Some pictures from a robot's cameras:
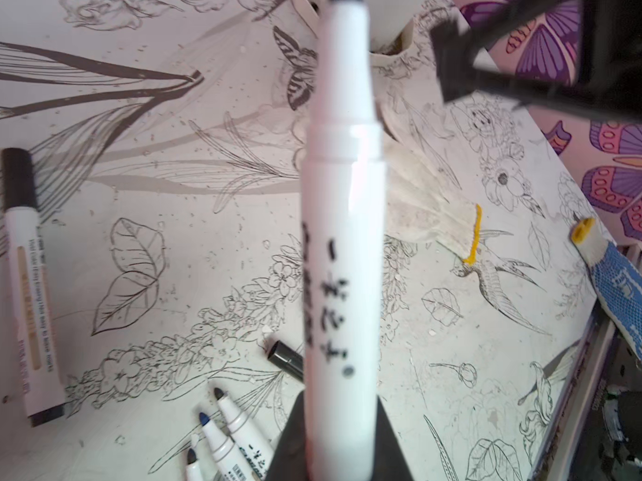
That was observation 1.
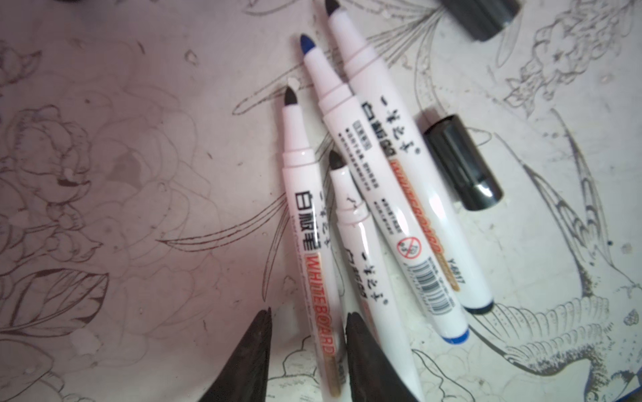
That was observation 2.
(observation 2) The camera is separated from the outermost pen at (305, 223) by 3.3 inches.
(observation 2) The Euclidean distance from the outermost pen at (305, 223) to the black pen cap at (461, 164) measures 2.4 inches.
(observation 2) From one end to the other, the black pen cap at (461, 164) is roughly 1.4 inches.
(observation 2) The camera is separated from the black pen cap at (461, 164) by 3.3 inches.
